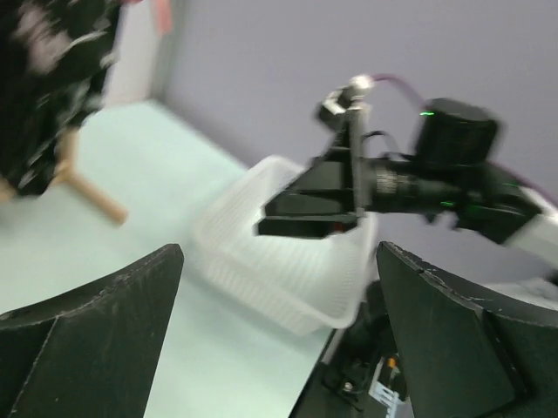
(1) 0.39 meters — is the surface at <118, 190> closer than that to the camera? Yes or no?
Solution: no
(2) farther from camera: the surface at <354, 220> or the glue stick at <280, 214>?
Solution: glue stick not found
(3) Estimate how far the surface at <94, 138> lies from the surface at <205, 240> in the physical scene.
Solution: 0.396 meters
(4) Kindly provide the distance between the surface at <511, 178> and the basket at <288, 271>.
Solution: 0.381 meters
